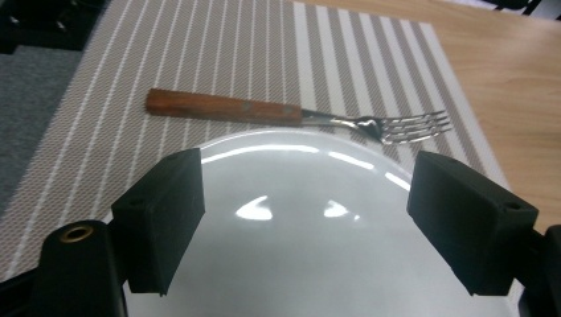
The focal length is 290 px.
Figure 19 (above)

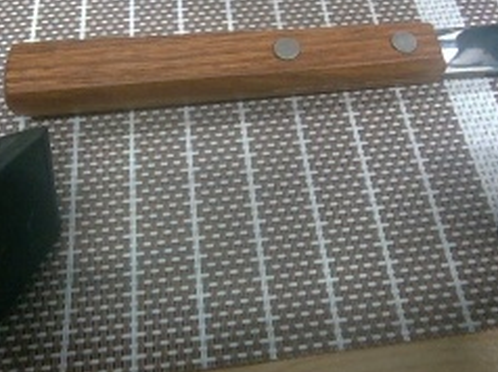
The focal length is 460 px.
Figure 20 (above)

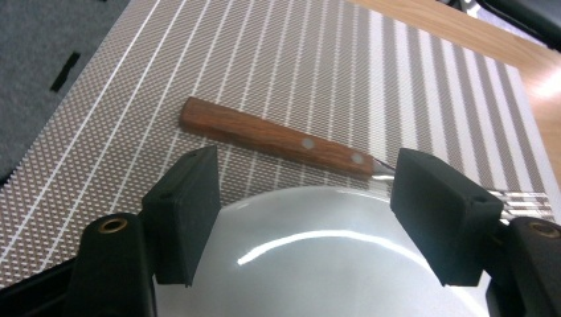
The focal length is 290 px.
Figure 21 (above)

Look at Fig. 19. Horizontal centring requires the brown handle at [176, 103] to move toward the right.
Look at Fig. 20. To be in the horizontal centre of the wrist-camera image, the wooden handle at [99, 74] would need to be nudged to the right.
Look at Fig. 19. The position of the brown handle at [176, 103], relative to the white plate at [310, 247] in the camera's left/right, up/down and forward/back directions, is 8.1 cm left, 8.2 cm up and 2.6 cm forward.
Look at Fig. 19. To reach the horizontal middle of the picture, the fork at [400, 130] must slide left.
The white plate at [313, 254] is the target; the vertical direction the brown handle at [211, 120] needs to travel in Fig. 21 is down.
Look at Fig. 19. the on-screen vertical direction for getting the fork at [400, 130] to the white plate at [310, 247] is down
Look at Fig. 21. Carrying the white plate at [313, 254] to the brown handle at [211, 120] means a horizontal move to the left in the frame.
